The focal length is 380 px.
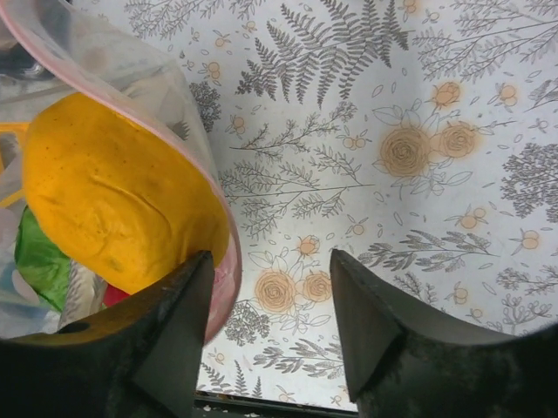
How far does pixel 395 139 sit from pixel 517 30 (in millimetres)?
122

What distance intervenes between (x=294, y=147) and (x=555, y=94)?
0.686 feet

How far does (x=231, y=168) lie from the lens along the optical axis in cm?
36.4

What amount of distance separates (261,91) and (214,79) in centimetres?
5.0

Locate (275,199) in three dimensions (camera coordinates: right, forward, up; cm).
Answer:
(-0.3, 35.3, 0.8)

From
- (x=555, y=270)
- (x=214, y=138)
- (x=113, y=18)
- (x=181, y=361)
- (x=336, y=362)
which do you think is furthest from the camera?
(x=113, y=18)

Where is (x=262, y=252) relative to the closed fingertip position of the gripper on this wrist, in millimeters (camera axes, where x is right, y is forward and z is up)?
(-12, 210, -22)

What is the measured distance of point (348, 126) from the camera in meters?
0.33

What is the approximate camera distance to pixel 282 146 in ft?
1.15

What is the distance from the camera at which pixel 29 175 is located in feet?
0.46

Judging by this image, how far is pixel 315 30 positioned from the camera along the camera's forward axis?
1.106 ft

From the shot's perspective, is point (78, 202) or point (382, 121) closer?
point (78, 202)

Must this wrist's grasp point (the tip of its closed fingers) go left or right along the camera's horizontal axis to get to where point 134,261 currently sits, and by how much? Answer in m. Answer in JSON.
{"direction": "left", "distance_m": 0.049}

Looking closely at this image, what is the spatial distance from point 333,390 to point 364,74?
0.940ft

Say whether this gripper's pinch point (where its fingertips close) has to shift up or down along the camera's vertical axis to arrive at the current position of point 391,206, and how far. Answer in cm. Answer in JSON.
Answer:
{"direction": "up", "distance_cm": 2.2}

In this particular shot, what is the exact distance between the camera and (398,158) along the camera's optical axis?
0.32 meters

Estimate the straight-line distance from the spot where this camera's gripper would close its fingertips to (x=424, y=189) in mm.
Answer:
215

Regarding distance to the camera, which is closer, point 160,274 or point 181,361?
point 181,361

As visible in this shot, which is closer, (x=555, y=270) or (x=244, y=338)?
(x=555, y=270)

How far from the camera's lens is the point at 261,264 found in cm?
36.0

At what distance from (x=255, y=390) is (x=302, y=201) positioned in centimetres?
19.2

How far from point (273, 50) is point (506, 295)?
0.954 ft

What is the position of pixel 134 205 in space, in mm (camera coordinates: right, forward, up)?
(-52, 134, 1)

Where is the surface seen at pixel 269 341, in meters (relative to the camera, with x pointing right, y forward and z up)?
(-0.009, 0.361, -0.128)

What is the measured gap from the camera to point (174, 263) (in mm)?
141

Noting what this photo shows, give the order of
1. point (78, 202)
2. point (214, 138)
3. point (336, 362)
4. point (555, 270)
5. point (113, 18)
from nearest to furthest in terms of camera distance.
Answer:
point (78, 202) < point (555, 270) < point (336, 362) < point (214, 138) < point (113, 18)

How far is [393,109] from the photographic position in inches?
12.72
